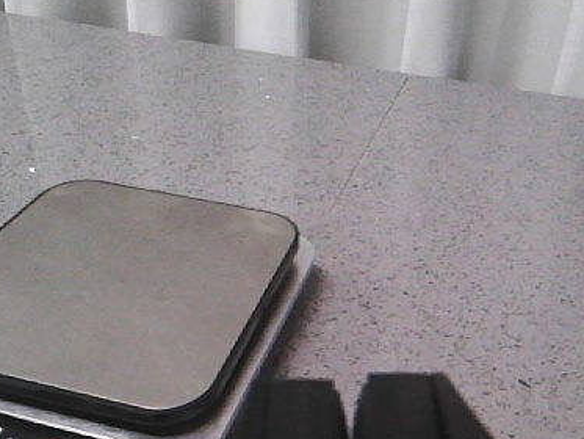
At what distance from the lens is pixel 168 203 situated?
1.313 ft

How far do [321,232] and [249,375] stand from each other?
146 millimetres

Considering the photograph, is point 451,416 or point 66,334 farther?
point 66,334

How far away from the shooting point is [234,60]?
2.219ft

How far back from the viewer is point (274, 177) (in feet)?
1.649

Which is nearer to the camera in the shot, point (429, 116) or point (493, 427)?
point (493, 427)

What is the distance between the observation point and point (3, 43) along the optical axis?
69.6cm

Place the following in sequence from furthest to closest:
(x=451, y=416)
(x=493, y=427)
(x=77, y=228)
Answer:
(x=77, y=228) → (x=493, y=427) → (x=451, y=416)

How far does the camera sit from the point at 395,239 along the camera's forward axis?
0.444 metres

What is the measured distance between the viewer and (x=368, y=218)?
0.461 metres

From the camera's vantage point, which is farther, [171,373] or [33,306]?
[33,306]

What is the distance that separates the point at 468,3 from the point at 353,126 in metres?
0.175

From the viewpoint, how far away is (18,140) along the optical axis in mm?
538

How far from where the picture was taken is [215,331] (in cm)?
31.7

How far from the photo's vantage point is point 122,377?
0.296m

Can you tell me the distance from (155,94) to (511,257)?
316 millimetres

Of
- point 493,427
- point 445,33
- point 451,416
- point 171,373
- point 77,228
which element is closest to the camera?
point 451,416

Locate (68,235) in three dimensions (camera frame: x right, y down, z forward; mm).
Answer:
(-106, 8, 374)

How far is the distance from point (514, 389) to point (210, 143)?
0.937ft

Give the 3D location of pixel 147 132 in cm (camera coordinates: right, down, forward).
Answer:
(-10.2, -6.2, 55.4)

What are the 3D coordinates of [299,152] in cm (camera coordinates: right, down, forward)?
(0.5, -4.6, 53.3)

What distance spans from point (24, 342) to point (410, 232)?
0.226 metres

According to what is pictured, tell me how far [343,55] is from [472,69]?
0.118 m
